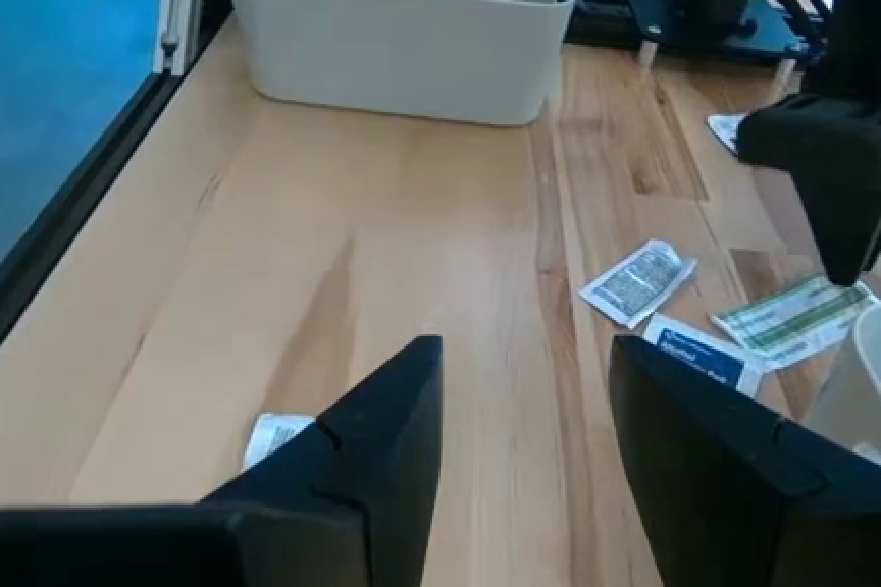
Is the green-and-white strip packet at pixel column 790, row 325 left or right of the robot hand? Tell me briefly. Right, I think.
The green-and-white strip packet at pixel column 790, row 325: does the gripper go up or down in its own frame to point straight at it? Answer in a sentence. Move the gripper down.
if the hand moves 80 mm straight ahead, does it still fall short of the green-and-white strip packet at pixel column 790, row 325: yes
